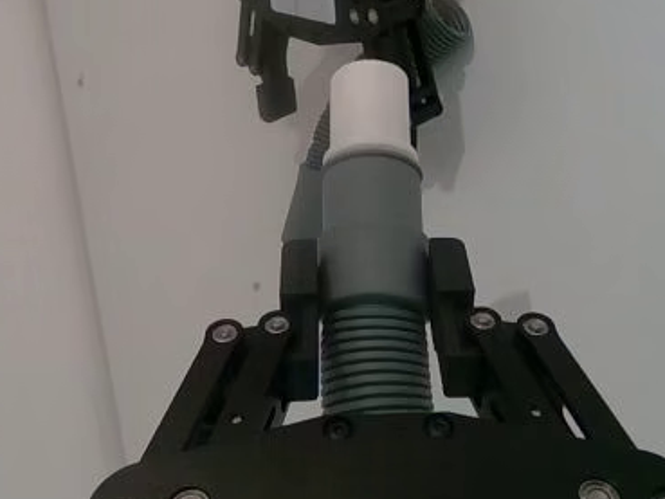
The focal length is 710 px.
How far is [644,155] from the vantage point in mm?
267

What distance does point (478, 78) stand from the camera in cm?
32.5

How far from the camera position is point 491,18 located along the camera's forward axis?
0.324 metres

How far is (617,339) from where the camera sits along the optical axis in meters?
0.268

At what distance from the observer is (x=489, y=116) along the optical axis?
1.044 ft

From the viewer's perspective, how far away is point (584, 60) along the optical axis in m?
0.289

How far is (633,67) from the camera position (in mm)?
274

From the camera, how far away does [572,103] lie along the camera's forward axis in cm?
29.1
